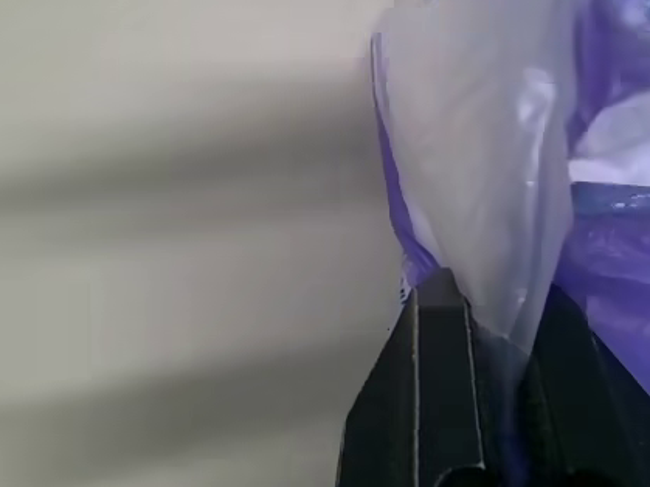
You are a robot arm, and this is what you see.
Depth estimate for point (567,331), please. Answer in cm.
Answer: 6.5 cm
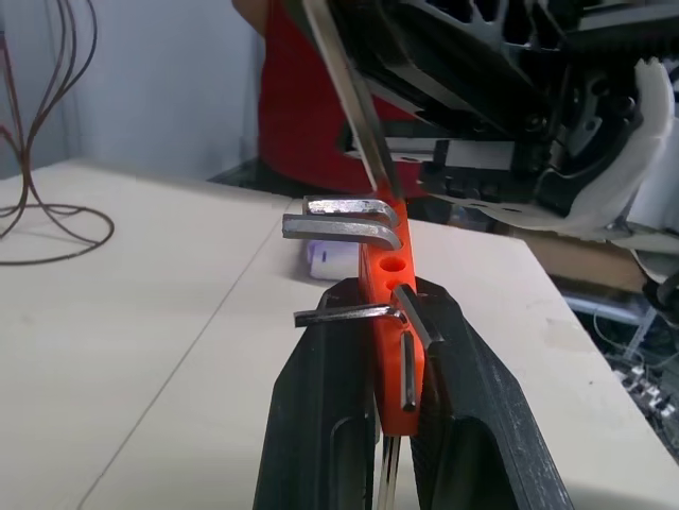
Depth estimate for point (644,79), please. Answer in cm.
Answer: 9.8 cm
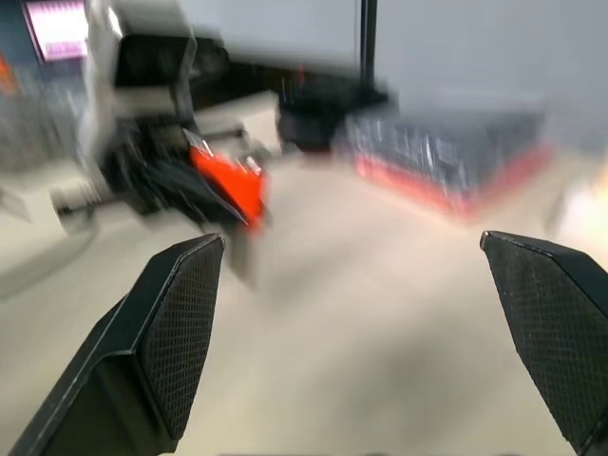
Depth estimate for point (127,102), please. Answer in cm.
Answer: 19.2 cm
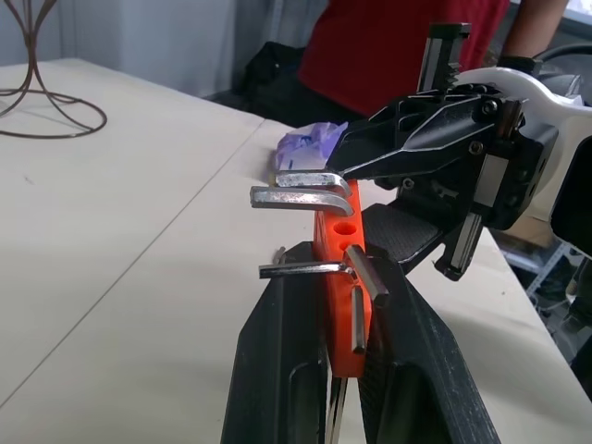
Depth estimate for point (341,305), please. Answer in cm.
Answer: 6.9 cm
